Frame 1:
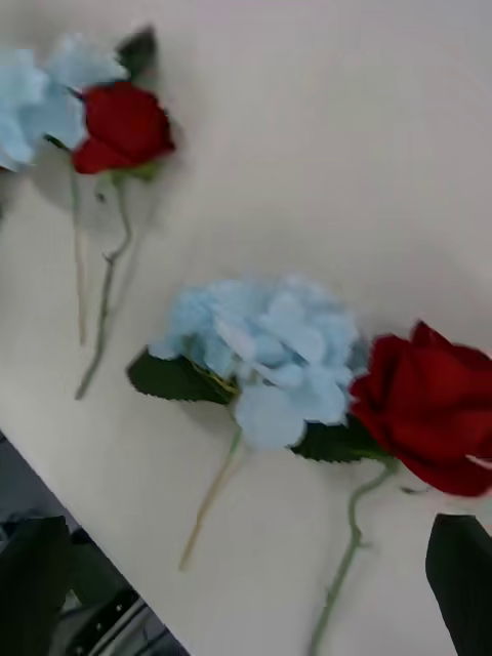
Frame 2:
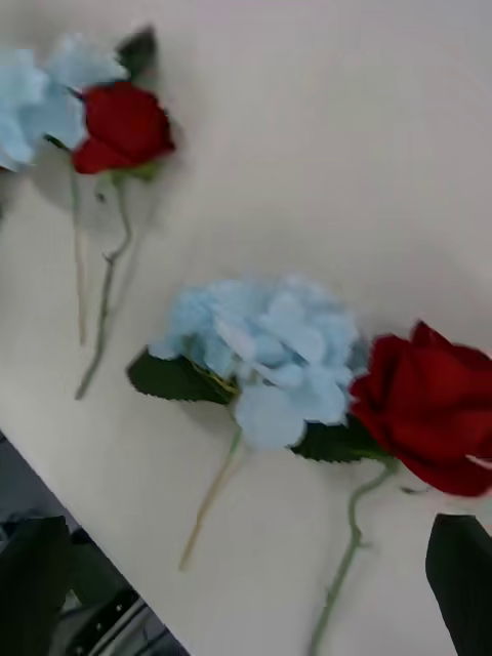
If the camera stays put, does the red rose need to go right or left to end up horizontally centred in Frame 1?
left

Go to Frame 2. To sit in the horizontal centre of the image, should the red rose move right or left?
left

